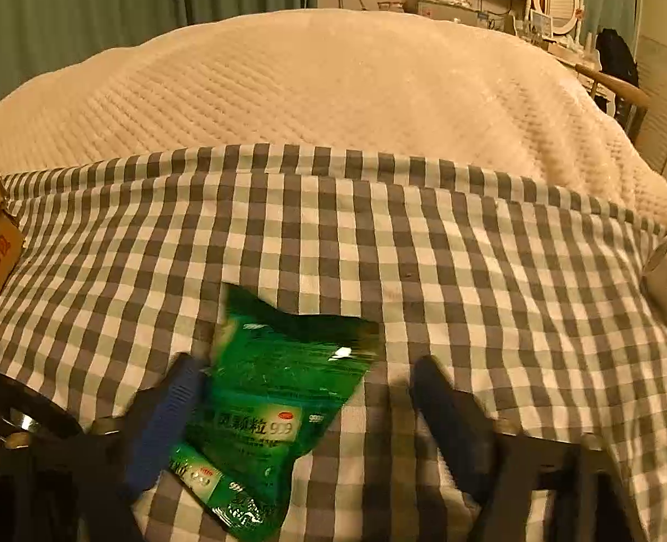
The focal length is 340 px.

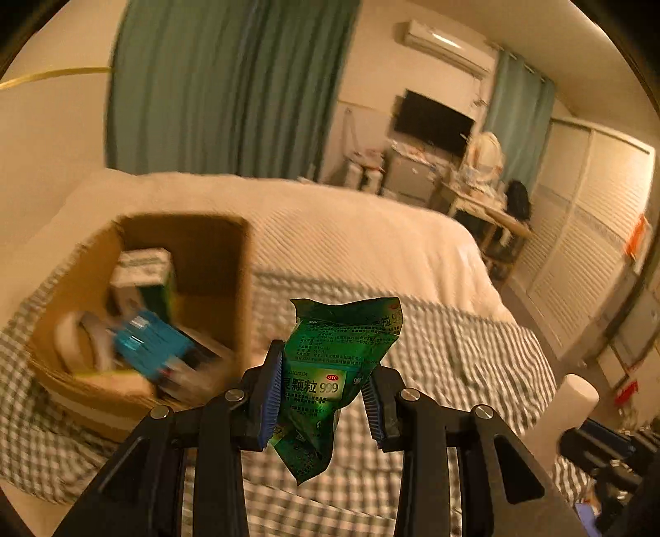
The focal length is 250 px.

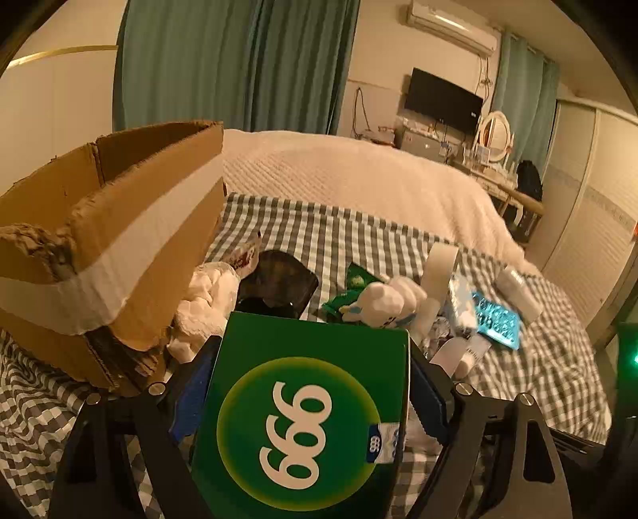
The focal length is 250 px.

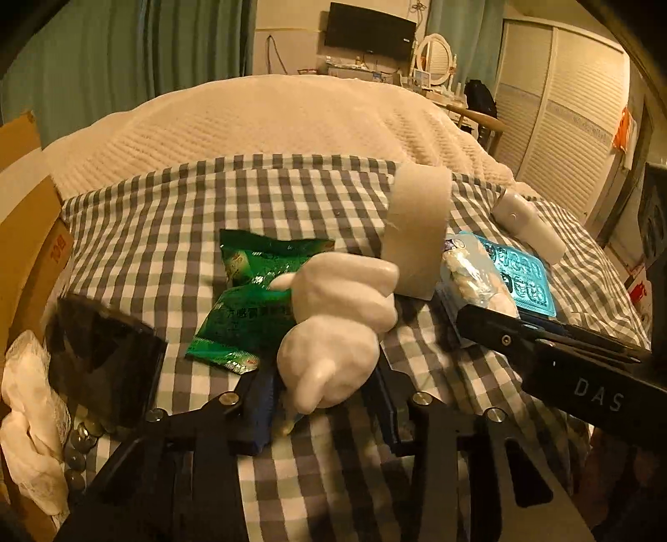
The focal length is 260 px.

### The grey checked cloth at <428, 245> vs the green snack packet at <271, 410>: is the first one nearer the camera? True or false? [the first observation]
false

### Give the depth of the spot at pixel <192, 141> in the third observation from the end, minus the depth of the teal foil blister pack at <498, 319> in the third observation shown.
112.1cm

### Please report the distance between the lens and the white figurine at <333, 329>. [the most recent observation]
about 8.6cm

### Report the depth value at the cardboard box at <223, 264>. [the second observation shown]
about 37.0cm

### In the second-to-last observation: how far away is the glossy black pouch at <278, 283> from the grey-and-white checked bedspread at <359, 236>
about 17.4cm

